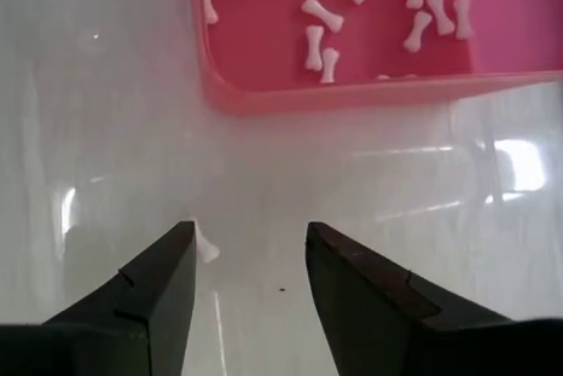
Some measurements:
how much sideways and how much vertical for the gripper to target the small white bone near (x=313, y=9)
I need it in millimeters. Number only. Positive means left and up.
Answer: -39, 67
how much sideways and how much vertical for the gripper to target the pink bin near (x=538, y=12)
I need it in millimeters. Number only. Use signs: + is left and up.
Answer: -149, 65
